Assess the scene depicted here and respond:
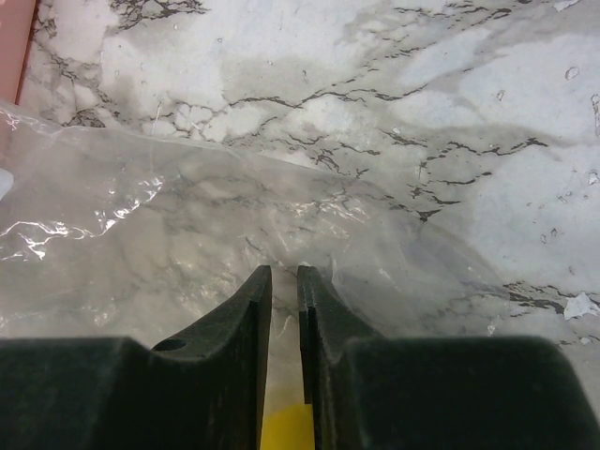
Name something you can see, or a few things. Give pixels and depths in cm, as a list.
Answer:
- open zip-top bag [141, 216]: 20.2 cm

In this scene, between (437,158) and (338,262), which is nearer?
(437,158)

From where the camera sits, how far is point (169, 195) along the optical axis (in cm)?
19.0

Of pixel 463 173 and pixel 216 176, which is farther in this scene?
pixel 216 176

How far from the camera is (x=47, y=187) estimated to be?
0.805ft

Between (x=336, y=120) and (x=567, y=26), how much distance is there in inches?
2.98

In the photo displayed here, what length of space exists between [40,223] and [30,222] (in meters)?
0.012

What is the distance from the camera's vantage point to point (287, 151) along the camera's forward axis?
0.154 meters

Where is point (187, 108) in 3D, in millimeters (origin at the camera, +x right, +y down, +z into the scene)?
(-55, -57, 178)

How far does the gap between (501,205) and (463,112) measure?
33 millimetres

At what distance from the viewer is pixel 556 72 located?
10.8cm

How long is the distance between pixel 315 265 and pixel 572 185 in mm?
91

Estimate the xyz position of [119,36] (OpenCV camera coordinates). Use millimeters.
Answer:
(-99, -104, 198)

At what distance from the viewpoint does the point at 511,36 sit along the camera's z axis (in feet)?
0.371

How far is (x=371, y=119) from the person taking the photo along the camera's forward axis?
136mm

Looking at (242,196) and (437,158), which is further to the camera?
(242,196)

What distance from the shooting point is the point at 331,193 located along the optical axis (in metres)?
0.146

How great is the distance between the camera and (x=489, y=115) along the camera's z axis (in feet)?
0.385
